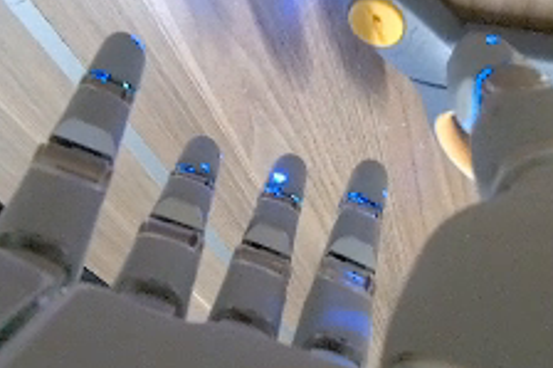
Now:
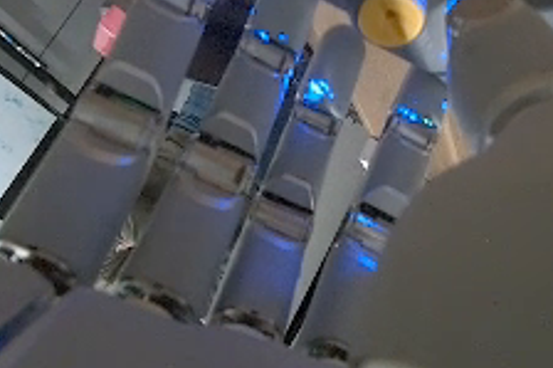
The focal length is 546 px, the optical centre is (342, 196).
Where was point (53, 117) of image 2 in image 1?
out of view
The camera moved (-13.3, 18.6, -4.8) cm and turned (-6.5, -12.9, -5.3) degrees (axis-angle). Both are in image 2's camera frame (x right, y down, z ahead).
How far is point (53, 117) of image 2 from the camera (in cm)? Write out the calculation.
Match in image 1: out of view, so can't triangulate
Depth ≈ 218.0 cm
